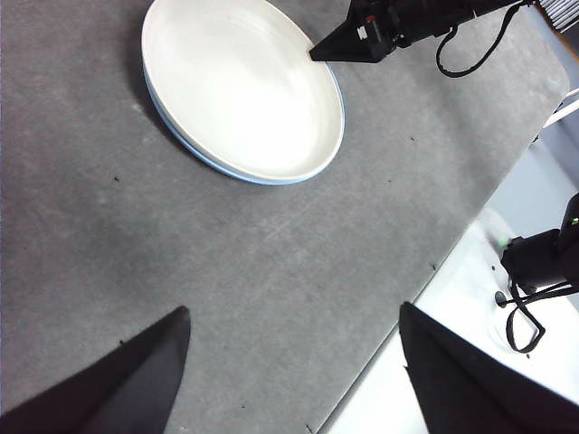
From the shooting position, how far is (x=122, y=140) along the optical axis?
12.94 inches

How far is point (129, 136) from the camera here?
33.3 cm

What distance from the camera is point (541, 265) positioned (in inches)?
18.03

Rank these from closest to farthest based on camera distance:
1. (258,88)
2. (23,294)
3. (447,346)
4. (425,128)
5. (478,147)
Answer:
(447,346)
(23,294)
(258,88)
(425,128)
(478,147)

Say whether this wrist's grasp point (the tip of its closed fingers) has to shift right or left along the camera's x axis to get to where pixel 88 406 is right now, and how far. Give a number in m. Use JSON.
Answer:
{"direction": "left", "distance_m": 0.038}

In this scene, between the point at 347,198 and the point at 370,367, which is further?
the point at 347,198

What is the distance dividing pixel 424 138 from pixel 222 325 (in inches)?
13.70

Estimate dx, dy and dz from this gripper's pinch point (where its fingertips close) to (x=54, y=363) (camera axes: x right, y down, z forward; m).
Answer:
(-0.153, 0.062, 0.137)

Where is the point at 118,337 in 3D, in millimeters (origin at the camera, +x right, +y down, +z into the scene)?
(-121, 82, 282)

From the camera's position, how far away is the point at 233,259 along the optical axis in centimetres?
34.2

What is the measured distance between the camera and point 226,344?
1.037ft

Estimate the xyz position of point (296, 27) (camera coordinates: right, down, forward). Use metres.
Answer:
(0.000, -0.202, 0.438)

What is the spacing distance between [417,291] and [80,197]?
0.324m

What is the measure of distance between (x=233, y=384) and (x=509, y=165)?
49.5 cm

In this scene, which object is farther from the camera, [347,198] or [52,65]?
[347,198]

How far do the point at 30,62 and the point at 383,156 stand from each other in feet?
1.131

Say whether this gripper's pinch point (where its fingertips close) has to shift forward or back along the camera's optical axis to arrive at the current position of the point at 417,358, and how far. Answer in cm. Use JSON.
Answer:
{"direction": "back", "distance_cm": 1.8}

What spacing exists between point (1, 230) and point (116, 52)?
175 mm

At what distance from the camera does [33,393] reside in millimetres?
250

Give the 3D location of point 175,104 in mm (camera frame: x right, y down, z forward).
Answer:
(-104, -98, 355)

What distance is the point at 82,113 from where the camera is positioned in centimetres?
32.0

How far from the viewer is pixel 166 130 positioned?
352 mm

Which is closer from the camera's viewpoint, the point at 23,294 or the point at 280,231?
the point at 23,294

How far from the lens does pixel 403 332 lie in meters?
0.117

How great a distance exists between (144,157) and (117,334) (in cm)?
13.9

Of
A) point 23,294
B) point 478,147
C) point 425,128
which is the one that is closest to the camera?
point 23,294

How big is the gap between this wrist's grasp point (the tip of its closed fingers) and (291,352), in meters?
0.232
